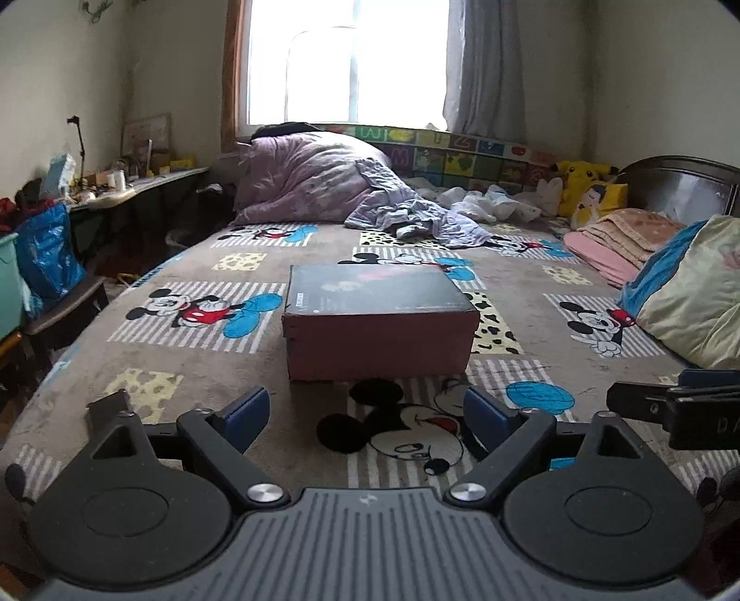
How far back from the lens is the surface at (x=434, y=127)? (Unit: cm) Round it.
170
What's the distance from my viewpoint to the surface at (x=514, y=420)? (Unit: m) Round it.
0.10
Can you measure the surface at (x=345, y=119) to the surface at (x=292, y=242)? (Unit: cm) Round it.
106
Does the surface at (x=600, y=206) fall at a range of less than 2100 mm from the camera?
Yep
